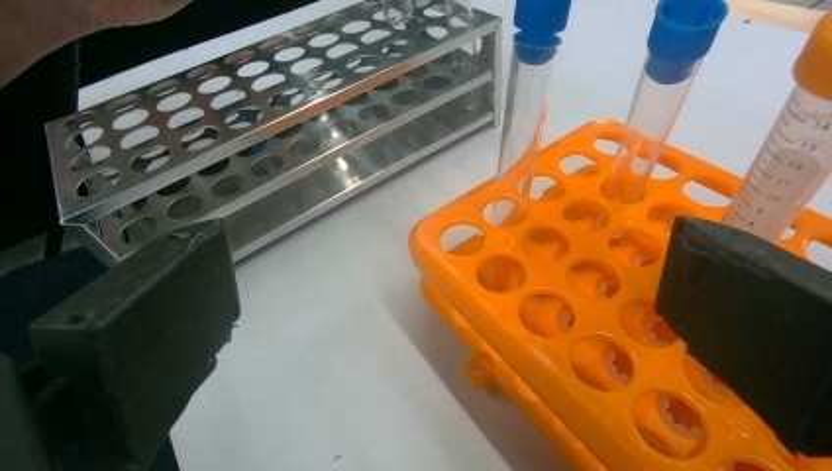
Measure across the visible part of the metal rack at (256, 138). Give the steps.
Actual size ≈ 24.1 cm
Edges: (61, 223), (497, 54)
Size in pixels = √((497 - 61)² + (223 - 54)²) = 468 px
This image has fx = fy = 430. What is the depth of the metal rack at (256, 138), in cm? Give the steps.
Distance from the camera = focal length × actual size / size in pixels = 430 × 24.1 / 468 = 22.1 cm
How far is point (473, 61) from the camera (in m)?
0.27
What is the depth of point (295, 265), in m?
0.23
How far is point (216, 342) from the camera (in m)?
0.08
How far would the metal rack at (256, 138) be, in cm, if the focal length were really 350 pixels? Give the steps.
Distance from the camera = focal length × actual size / size in pixels = 350 × 24.1 / 468 = 18.0 cm
